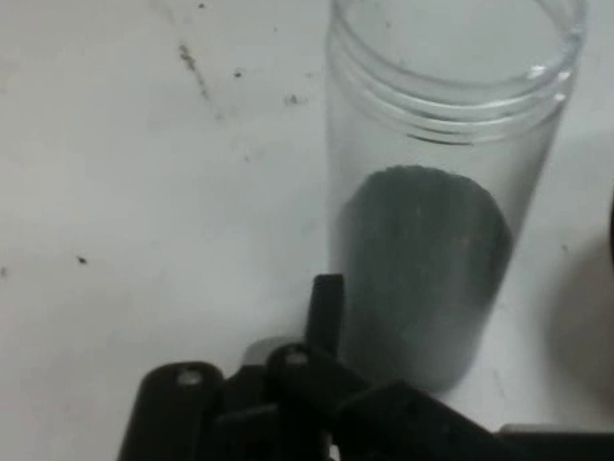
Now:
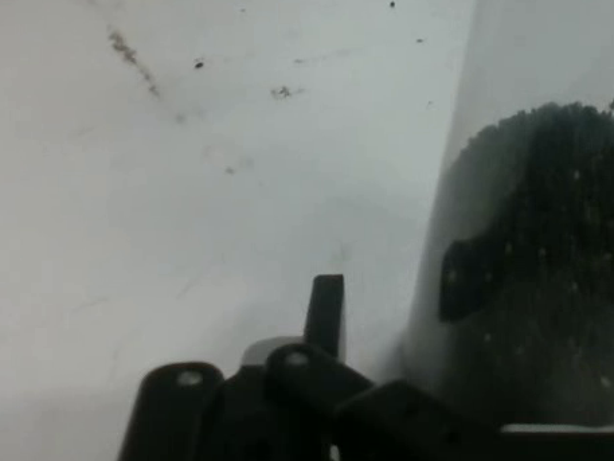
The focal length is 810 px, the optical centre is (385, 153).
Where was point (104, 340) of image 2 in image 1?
[154, 269]
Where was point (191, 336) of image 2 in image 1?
[206, 272]
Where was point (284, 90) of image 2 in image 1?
[293, 99]
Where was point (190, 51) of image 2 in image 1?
[232, 63]
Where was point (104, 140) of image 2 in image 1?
[167, 131]
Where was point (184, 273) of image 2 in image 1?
[208, 230]
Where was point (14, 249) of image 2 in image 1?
[106, 204]
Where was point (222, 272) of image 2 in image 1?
[231, 231]
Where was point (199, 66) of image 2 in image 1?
[237, 76]
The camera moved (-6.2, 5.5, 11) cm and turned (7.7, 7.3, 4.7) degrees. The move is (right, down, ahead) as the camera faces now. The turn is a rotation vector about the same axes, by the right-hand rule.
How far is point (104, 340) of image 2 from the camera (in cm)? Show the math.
Match in image 1: (154, 269)
Lens distortion: small
Corrected for the turn = (154, 269) rotated by (-7.7, -7.3, -4.7) degrees = (44, 416)
Shift in y = 416 - 340 = 76 px
Pixels from centre = 416 - 153 = 263 px
Depth = (focal length * move down - pixels from centre * move ahead) / shift = (810 * 5.5 - 263 * 11) / 76 = (4455 - 2893) / 76 = 1562 / 76 = 20.6 cm
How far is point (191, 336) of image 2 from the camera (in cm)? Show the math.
Match in image 1: (206, 272)
Lens distortion: small
Corrected for the turn = (206, 272) rotated by (-7.7, -7.3, -4.7) degrees = (102, 413)
Shift in x = 102 - 191 = -89 px
Pixels from centre = 102 - 385 = -283 px
Depth = (focal length * move right - pixels from centre * move ahead) / shift = (810 * (-6.2) - (-283) * 11) / (-89) = (-5022 - (-3113)) / (-89) = -1909 / (-89) = 21.4 cm
